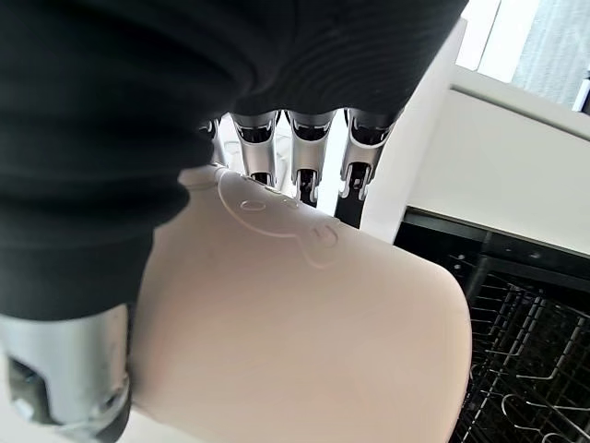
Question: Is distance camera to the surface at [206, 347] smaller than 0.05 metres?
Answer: no

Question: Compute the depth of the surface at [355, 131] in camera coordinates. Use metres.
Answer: 0.111 metres

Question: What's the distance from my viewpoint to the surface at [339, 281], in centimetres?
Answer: 8.9 centimetres

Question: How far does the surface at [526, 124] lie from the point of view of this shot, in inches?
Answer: 10.0 inches

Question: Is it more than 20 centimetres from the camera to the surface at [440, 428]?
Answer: no

